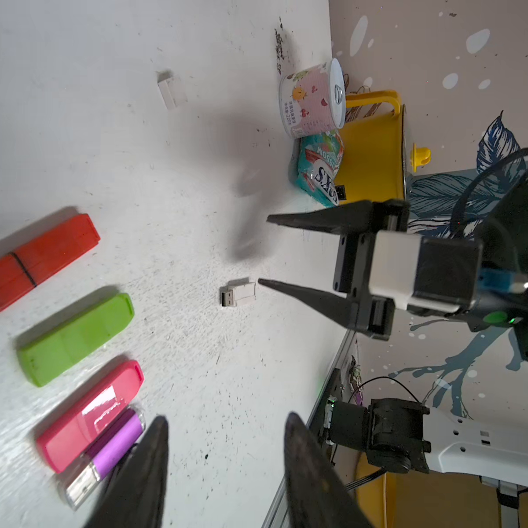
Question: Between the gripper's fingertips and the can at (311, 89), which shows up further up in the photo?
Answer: In the photo, the can at (311, 89) appears further up.

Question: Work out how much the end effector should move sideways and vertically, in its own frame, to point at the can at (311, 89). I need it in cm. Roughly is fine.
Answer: Shift 10 cm right and 10 cm up.

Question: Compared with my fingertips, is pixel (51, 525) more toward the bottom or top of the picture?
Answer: Pixel (51, 525) is nearer the bottom of the picture than the fingertips.

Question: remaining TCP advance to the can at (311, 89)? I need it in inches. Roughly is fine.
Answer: Around 13 in to go.

